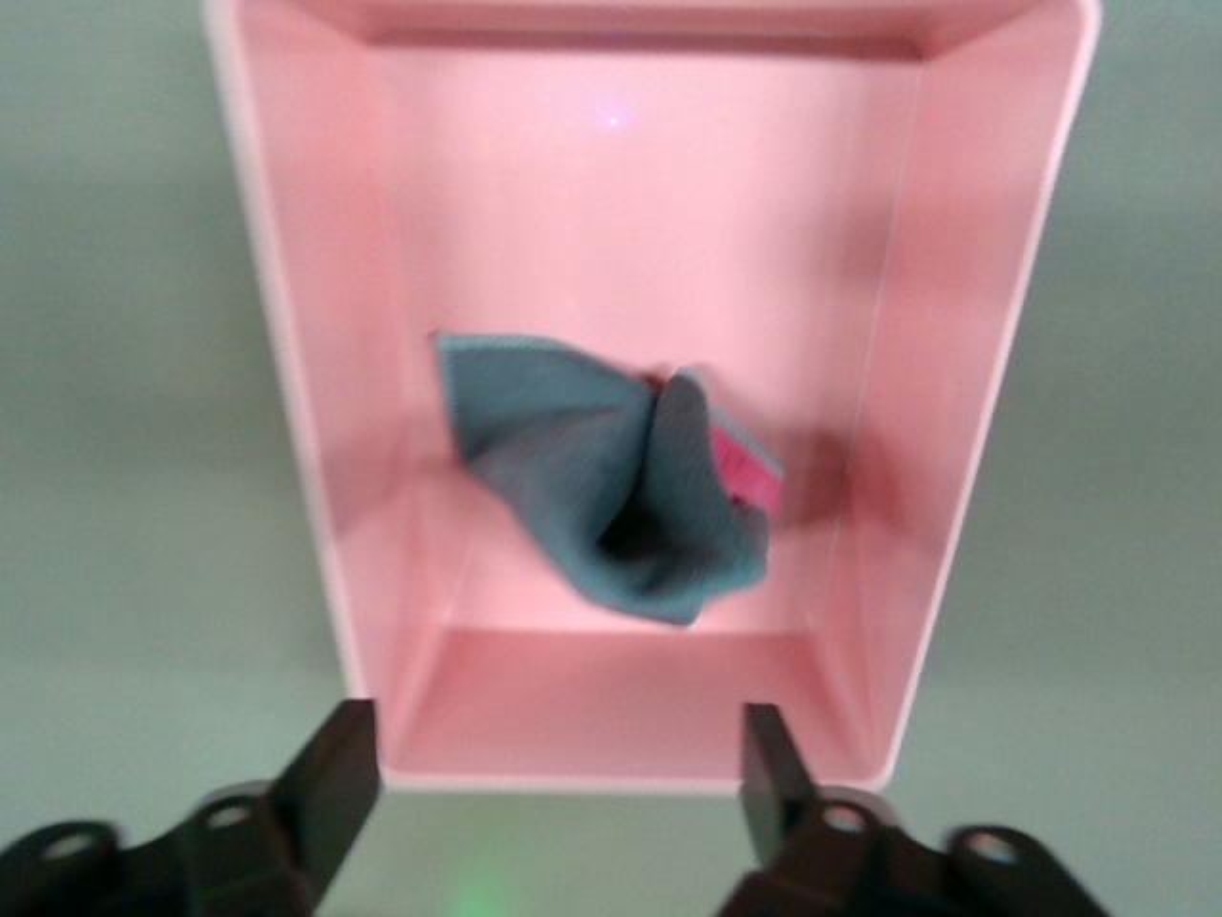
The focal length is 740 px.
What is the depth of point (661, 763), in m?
0.350
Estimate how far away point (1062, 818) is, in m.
0.502
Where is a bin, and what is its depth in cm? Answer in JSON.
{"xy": [298, 383], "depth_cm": 25.5}
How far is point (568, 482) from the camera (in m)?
0.315
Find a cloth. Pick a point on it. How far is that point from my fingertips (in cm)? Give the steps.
Where the fingertips would meet: pixel (567, 730), depth ≈ 16.4 cm
Cloth: pixel (608, 490), depth ≈ 32.0 cm
Forward = object depth - fingertip depth = 32.0 - 16.4 = 15.6 cm
Right of the fingertips ≈ 0.7 cm
Down from the fingertips ≈ -4.7 cm
Total distance = sqrt(forward^2 + right^2 + down^2) = sqrt(15.6^2 + 0.7^2 + (-4.7)^2) = 16.3 cm
